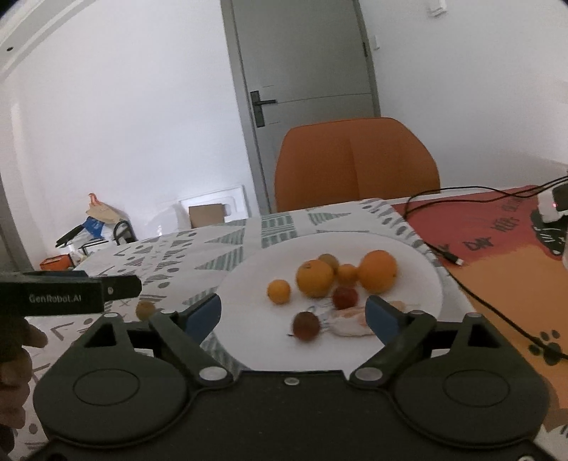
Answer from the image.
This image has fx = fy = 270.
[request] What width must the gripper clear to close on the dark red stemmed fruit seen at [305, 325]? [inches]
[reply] 1.0 in.
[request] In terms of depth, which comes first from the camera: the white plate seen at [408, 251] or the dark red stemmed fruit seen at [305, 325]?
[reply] The dark red stemmed fruit.
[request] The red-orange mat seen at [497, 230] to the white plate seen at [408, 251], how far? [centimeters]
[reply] 21.5 cm.
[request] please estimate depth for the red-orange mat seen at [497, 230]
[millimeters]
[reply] 318 mm.
